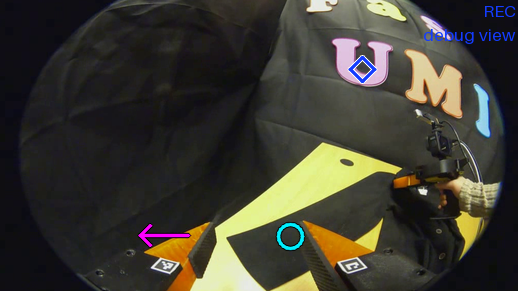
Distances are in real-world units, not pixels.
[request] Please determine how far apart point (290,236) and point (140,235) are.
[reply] 46.8 centimeters
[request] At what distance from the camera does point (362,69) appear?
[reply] 57.4 centimeters
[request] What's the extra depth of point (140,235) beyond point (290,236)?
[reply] 11.1 centimeters
